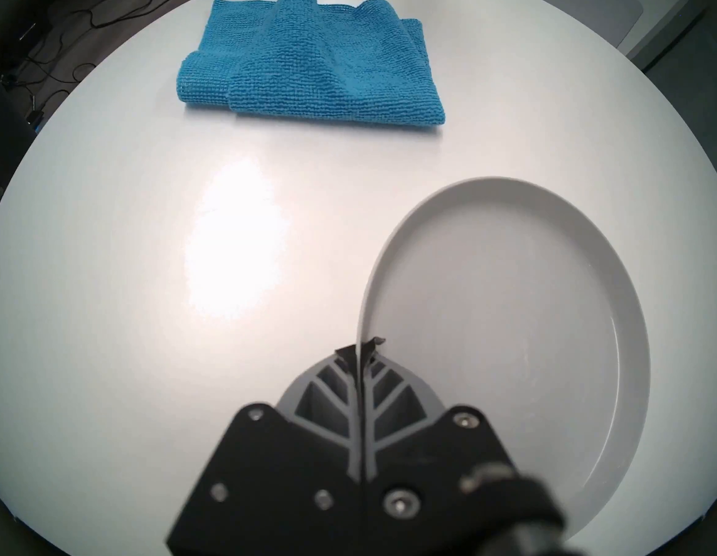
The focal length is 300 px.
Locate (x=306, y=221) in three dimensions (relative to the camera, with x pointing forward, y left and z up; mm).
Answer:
(152, 26, 29)

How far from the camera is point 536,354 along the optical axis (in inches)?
5.85

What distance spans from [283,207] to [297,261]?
0.098 feet

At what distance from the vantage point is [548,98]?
0.230 meters

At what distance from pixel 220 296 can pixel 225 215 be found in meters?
0.040

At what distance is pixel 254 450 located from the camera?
6.1 cm

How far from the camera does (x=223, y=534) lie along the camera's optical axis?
0.043 m

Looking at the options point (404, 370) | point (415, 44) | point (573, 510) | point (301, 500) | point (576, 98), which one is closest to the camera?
point (301, 500)

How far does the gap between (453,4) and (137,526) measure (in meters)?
0.444

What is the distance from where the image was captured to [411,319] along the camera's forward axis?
0.453 ft

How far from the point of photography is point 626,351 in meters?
0.156

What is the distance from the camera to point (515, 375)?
14.5cm

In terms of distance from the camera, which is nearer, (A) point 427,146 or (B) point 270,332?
(B) point 270,332

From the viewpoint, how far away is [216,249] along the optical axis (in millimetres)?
139

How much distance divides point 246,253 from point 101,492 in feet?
0.417

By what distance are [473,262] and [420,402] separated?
9.1 centimetres

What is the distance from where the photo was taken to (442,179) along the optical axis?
17.8 cm

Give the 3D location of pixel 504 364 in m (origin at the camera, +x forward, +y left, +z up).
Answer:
(0.145, -0.073, -0.043)

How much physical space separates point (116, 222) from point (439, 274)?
16.0cm

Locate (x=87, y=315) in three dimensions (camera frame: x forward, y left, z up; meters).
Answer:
(0.118, 0.123, -0.017)

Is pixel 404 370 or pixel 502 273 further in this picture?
pixel 502 273

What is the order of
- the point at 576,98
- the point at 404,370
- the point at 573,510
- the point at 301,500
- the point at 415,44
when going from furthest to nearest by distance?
1. the point at 576,98
2. the point at 415,44
3. the point at 573,510
4. the point at 404,370
5. the point at 301,500

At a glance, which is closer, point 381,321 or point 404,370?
point 404,370
